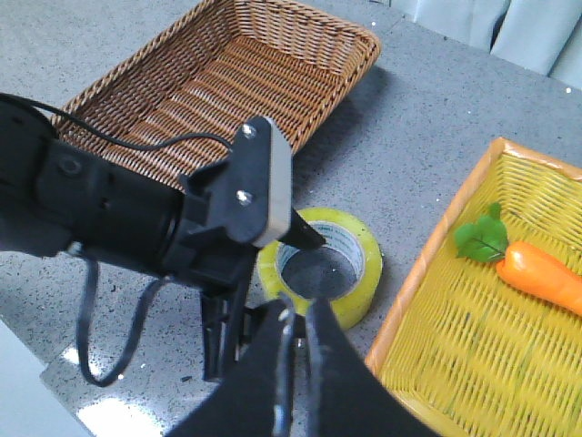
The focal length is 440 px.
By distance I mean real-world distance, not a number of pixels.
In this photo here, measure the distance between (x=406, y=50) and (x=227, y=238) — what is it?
1.529 ft

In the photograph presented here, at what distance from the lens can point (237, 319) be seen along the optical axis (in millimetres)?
261

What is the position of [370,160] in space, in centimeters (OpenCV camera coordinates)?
(8.7, -5.5, 51.0)

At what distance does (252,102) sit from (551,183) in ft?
1.105

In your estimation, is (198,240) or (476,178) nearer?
(198,240)

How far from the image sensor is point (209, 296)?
282 mm

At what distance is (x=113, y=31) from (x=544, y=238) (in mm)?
621

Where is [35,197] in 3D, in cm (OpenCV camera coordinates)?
(-11.9, -0.5, 20.6)

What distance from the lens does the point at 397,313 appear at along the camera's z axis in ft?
1.142

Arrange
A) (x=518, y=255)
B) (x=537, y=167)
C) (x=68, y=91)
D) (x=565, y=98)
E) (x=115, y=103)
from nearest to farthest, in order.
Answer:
(x=518, y=255), (x=537, y=167), (x=115, y=103), (x=565, y=98), (x=68, y=91)

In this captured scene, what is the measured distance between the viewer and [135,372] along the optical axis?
1.298 feet

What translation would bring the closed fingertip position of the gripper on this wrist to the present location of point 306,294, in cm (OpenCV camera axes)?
(1.1, 5.0, 31.1)

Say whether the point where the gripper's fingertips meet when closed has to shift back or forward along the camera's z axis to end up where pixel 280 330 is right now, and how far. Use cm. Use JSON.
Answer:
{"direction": "back", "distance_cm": 2.4}

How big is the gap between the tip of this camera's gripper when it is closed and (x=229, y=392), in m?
0.046

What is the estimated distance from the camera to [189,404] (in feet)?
1.245

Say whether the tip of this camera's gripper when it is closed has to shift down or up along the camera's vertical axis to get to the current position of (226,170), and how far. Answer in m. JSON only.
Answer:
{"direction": "up", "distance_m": 0.053}

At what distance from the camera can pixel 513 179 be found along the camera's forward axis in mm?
438

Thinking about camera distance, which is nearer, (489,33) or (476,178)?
(476,178)

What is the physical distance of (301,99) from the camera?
0.546 metres

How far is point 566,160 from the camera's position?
499 mm

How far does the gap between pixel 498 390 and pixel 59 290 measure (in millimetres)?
409

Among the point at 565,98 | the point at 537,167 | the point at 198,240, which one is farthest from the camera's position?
the point at 565,98

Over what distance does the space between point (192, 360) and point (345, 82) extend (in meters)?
0.318

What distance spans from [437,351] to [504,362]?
0.182 feet

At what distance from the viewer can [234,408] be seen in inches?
2.69

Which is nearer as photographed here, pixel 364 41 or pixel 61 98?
pixel 364 41

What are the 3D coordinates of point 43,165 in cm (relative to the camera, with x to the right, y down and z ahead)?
(-11.8, -2.1, 21.2)
